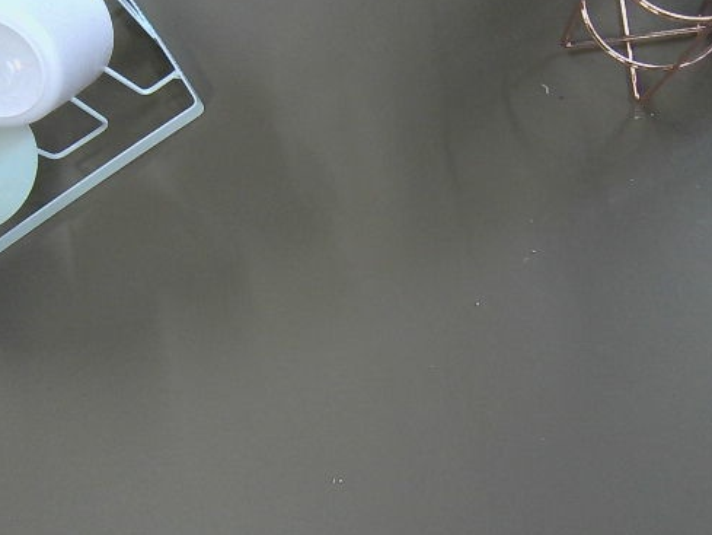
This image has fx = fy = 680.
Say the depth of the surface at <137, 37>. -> 474 millimetres.
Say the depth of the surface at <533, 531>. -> 410 millimetres.
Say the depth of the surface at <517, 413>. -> 419 millimetres.
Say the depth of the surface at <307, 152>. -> 453 millimetres.
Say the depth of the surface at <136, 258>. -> 459 millimetres.
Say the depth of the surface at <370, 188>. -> 446 millimetres.
